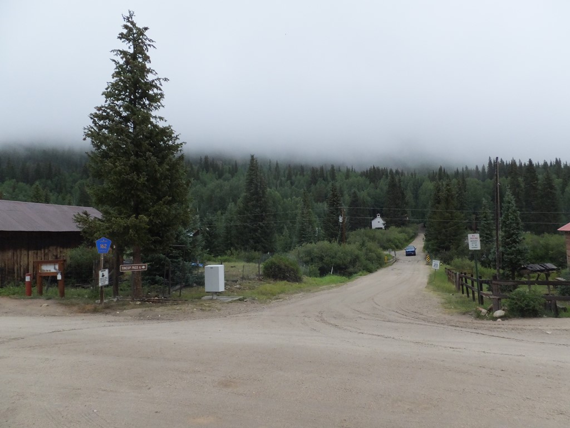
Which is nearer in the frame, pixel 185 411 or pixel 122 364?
pixel 185 411

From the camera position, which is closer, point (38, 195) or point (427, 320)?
point (427, 320)

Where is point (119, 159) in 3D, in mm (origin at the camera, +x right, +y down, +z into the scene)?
(-6800, -2251, 17703)

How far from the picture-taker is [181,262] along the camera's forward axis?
23.7 meters

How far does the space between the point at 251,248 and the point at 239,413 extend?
199 feet

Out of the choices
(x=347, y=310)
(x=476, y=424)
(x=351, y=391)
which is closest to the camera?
(x=476, y=424)

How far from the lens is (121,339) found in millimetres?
10188

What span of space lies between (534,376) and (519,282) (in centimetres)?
778

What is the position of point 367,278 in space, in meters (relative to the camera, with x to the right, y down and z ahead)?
(7.93, 6.21, 41.62)

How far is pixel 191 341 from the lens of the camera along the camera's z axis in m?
9.91

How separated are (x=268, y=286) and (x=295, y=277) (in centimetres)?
638

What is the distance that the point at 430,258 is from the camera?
7281 centimetres

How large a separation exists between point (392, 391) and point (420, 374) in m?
1.08

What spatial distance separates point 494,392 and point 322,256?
4122 cm

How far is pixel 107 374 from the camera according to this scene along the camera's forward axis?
23.8 feet

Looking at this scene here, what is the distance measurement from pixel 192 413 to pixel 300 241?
73.9 m

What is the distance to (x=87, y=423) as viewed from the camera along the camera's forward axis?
5.22 meters

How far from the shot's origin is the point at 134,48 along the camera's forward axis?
1811 cm

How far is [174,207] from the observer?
18625 millimetres

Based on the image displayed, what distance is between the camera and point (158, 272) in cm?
2338

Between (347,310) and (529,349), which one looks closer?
(529,349)

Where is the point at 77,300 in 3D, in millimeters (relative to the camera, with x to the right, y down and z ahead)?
(-8387, 3501, 17438)

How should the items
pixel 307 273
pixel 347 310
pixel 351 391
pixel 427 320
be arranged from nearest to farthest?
1. pixel 351 391
2. pixel 427 320
3. pixel 347 310
4. pixel 307 273
